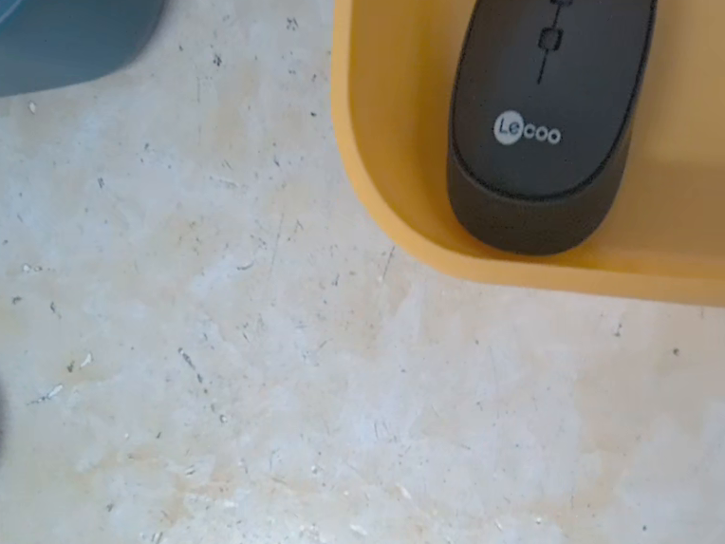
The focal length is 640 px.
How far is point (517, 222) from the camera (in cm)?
20.3
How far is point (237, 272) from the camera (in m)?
0.25
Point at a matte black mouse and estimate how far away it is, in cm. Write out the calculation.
Position in the image: (565, 12)
Opposite edges: (459, 64), (635, 102)
Size in the image = sqrt((635 - 459)^2 + (102 - 64)^2) = 180 px
Actual size ≈ 5.5 cm
Depth = focal length * actual size / size in the image = 640 * 5.5 / 180 = 19.6 cm
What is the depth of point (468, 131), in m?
0.20
